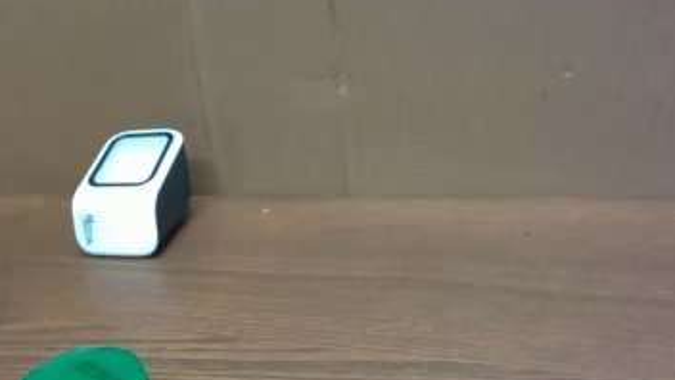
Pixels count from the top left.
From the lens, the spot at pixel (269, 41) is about 61.7 cm away.
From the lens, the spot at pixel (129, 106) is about 68.1 cm away.
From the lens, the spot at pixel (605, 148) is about 58.9 cm away.
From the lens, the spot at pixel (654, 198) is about 59.6 cm away.
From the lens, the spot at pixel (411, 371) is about 39.6 cm away.
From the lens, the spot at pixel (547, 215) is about 58.4 cm away.
